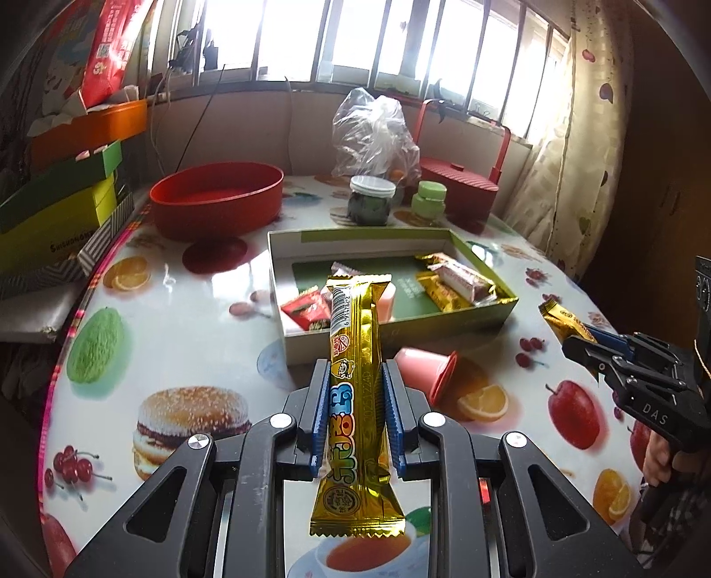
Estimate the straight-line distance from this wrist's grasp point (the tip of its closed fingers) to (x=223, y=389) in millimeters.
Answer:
112

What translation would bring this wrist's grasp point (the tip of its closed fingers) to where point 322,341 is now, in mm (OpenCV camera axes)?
(-22, -4, 65)

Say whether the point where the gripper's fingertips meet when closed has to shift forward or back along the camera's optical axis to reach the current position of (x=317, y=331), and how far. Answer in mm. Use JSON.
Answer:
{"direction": "forward", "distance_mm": 58}

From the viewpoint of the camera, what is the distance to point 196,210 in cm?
28.2

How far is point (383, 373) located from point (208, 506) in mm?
82

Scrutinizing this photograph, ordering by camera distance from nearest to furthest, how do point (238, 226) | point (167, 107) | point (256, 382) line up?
point (256, 382) → point (238, 226) → point (167, 107)

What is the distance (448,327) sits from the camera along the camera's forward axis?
0.242 meters

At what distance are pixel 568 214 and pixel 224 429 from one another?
0.864m

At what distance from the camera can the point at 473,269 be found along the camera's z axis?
32.5 cm

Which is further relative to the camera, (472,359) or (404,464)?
(472,359)

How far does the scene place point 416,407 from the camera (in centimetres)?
8.5

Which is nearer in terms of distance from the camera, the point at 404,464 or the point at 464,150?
the point at 404,464

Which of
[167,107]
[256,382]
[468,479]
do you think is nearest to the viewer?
[468,479]

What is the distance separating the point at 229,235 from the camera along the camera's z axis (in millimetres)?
325

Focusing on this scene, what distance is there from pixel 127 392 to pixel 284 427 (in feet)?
0.585

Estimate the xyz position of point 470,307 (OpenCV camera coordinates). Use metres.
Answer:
(0.117, 0.008, 0.257)

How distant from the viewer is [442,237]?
0.363m

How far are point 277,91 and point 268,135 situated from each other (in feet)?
0.362

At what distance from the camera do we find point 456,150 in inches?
25.74

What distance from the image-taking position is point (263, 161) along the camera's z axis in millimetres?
567

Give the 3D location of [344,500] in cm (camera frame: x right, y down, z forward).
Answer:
(-0.3, 6.7, 7.3)

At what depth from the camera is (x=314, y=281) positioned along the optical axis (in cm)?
28.5

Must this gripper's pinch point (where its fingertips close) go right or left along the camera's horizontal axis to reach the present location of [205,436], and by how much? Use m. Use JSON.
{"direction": "left", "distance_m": 0.044}

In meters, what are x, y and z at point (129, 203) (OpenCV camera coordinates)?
(-0.412, -0.175, 0.353)

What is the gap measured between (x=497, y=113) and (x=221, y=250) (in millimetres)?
850

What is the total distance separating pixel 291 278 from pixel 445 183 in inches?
15.09

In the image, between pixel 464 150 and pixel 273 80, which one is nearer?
pixel 273 80
